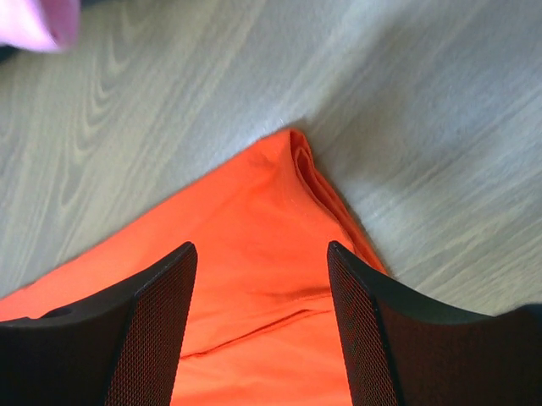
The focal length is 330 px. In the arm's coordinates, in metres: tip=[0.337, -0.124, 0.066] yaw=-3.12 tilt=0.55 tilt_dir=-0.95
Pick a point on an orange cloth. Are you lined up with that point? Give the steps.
Orange cloth: pixel (260, 219)
Spot straight below the gripper: (288, 207)
Gap right in the picture ~ -0.018 m
Gap up in the picture ~ -0.013 m
Picture right, in the arm's axes = (cos(yaw), sin(yaw)) = (cos(-3.12), sin(-3.12)) = (-1.000, -0.022)
Picture up, in the arm's axes = (-sin(yaw), cos(yaw)) = (0.022, -1.000)
Move = gap right * picture right + gap up * picture up = -0.018 * (-1.000, -0.022) + (-0.013) * (0.022, -1.000) = (0.018, 0.013) m
Goal = tip + move = (0.337, -0.124) + (0.018, 0.013) = (0.355, -0.111) m
Distance to move = sqrt(0.018**2 + 0.013**2) = 0.022 m
Lined up (within 0.02 m)? 0.022 >= 0.02, so no
